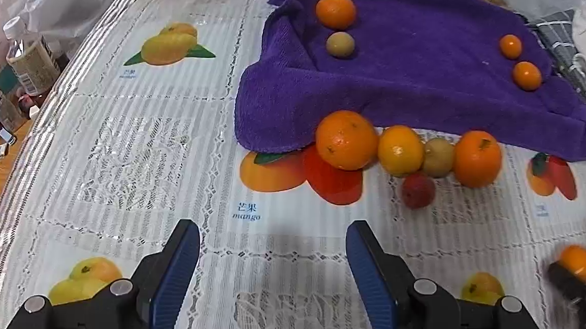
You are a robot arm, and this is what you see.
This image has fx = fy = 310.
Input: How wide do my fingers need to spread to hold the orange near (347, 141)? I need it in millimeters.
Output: Close to 41 mm.
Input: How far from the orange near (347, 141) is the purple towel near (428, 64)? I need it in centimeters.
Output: roughly 15.6 cm
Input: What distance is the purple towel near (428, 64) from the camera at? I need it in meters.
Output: Its depth is about 0.272 m.
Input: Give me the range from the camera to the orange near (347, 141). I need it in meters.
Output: 0.190 m or so.
